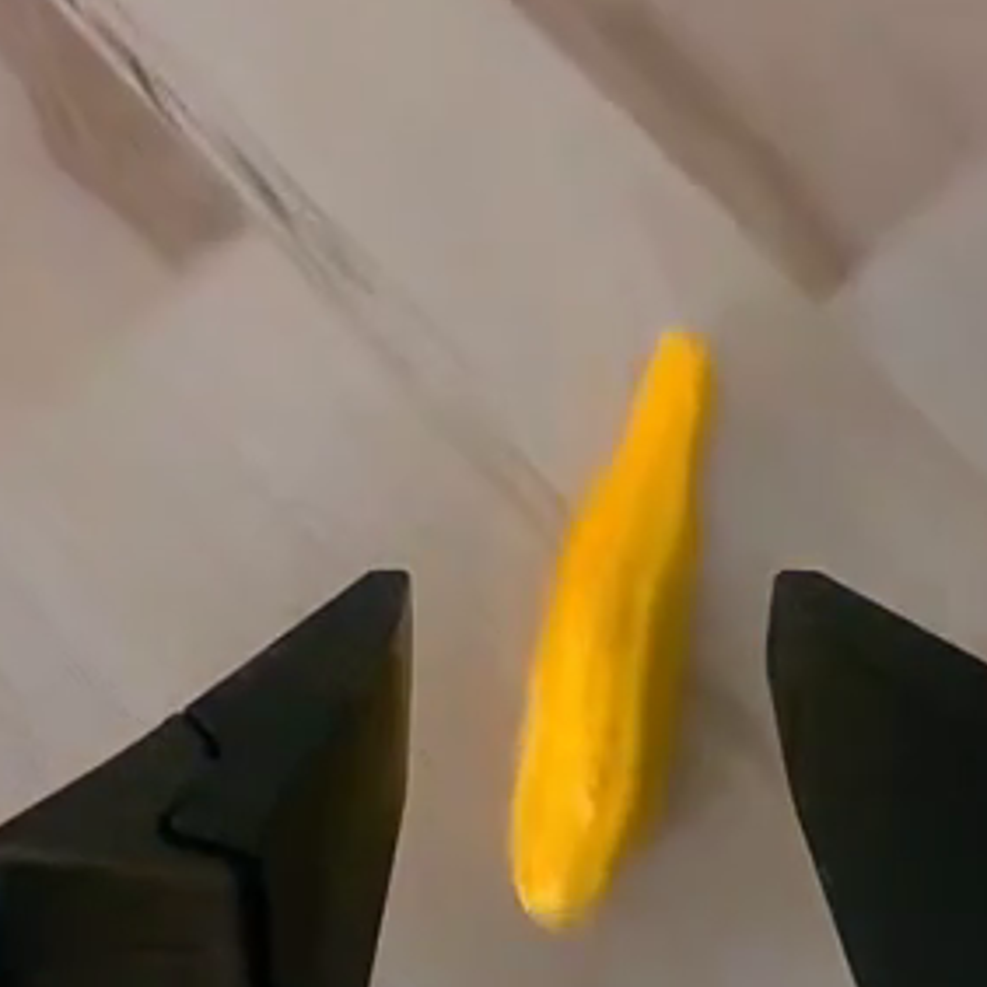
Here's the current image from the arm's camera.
Question: Next: overall length of the small yellow banana located at (614,635). [cm] Leave out the unit.
Answer: 6.7

Question: What is the distance between the camera and the small yellow banana located at (614,635) (cm)? Leave out the unit.
Answer: 12.3

